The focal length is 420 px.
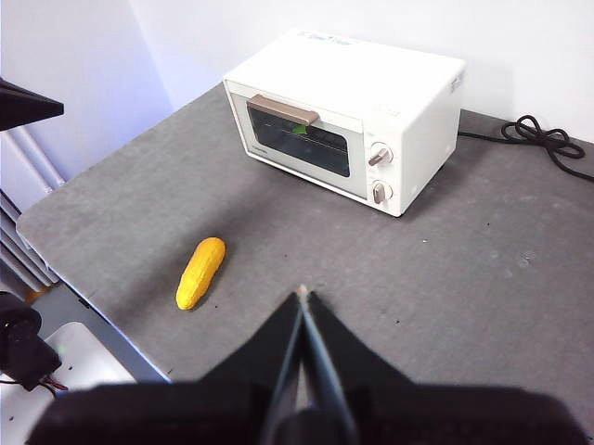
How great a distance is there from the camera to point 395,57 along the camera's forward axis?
0.694m

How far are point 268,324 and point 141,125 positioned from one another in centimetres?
177.3

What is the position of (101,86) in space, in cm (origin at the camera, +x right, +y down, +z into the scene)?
(-73.1, -48.7, 151.7)

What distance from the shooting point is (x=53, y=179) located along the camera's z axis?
59.06 inches

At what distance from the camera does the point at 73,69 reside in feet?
4.675

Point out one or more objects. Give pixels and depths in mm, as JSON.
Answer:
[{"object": "yellow elongated vegetable", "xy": [201, 271], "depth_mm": 663}, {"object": "oven", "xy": [348, 115], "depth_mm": 611}]

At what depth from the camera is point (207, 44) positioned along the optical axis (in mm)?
1315

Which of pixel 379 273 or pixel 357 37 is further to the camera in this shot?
pixel 357 37

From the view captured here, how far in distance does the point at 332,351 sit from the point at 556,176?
78.8cm

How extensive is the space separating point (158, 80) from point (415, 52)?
1.265 metres

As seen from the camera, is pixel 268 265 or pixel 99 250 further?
pixel 99 250

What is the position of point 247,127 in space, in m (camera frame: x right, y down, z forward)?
(-0.110, -0.182, 0.806)

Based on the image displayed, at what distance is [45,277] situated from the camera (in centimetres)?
166.9

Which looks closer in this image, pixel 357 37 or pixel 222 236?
pixel 222 236

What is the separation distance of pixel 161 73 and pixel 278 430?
1.729 m

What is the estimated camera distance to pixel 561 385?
0.511 m

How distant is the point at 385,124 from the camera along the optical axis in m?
0.580

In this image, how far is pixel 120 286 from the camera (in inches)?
28.02
